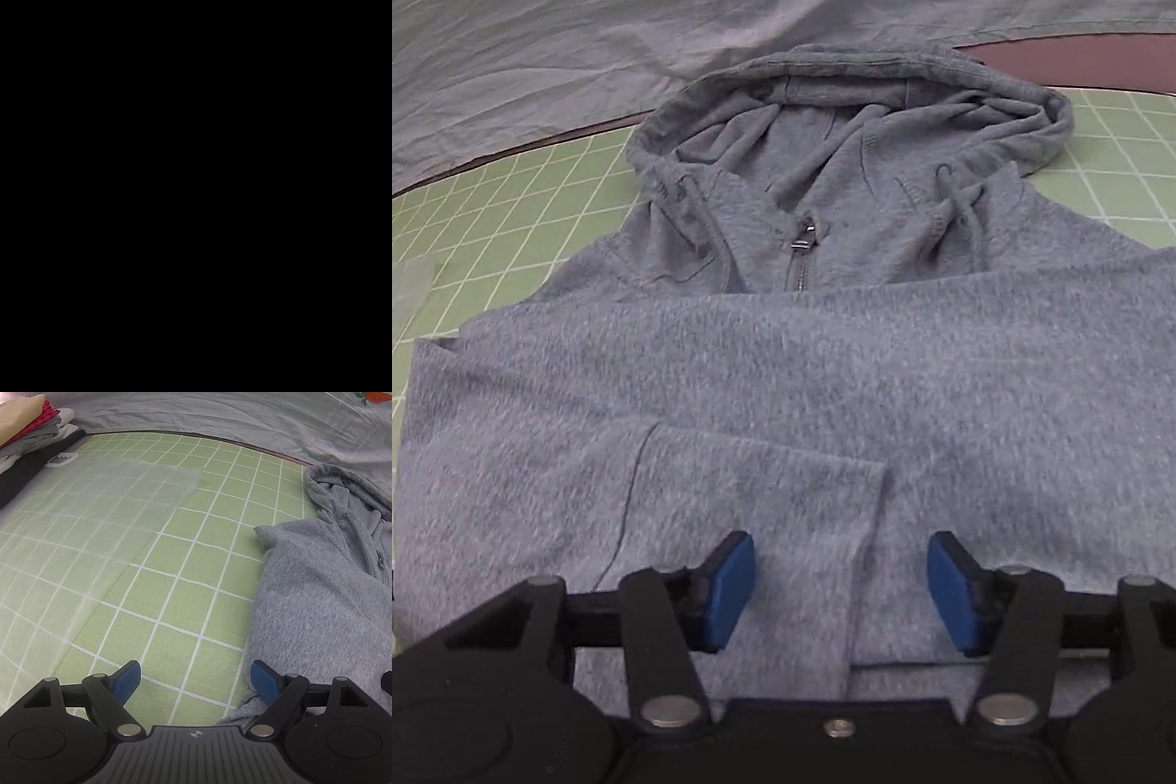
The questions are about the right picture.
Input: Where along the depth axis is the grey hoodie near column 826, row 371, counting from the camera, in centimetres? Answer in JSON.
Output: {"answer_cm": 18.7}
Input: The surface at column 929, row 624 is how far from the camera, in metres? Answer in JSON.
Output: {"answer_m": 0.139}
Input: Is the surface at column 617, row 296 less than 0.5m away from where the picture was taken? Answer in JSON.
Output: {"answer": true}
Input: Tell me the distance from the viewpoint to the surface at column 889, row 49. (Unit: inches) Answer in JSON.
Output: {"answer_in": 12.7}
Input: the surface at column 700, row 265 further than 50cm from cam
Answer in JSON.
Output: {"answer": false}
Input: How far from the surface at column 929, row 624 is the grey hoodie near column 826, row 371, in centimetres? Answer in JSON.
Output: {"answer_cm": 8.7}
